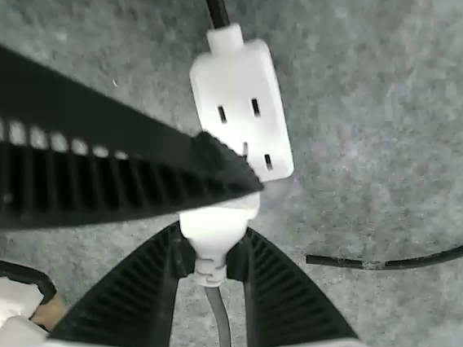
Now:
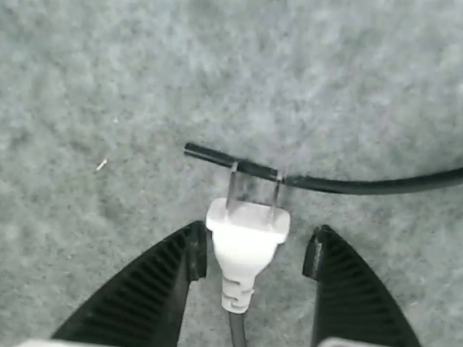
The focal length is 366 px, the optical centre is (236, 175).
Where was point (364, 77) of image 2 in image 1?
[408, 204]
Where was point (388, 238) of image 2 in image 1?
[442, 282]
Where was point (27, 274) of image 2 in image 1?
[213, 340]
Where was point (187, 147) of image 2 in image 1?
[306, 256]
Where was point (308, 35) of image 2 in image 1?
[369, 191]
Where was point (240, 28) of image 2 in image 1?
[329, 194]
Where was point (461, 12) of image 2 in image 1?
[459, 163]
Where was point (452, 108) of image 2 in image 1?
out of view
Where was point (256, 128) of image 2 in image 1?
[346, 239]
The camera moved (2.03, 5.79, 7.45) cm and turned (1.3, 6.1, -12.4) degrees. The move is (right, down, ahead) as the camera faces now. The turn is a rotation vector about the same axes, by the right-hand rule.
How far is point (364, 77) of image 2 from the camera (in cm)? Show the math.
In image 1: (408, 204)
Lens distortion: small
Corrected for the turn = (408, 204) rotated by (-1.3, -6.1, 12.4) degrees = (353, 242)
Disparity in y = 242 - 77 = 165 px
Pixels from centre = 242 - 175 = 67 px
Depth = (focal length · move down - pixels from centre · move ahead) / disparity = (366 · 5.79 - 67 · 7.45) / 165 = (2119.14 - 499.15) / 165 = 1619.99 / 165 = 9.8 cm
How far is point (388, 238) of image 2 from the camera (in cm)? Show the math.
In image 1: (442, 282)
Lens distortion: small
Corrected for the turn = (442, 282) rotated by (-1.3, -6.1, 12.4) degrees = (368, 322)
Disparity in y = 322 - 238 = 84 px
Pixels from centre = 322 - 175 = 147 px
Depth = (focal length · move down - pixels from centre · move ahead) / disparity = (366 · 5.79 - 147 · 7.45) / 84 = (2119.14 - 1095.15) / 84 = 1023.99 / 84 = 12.2 cm
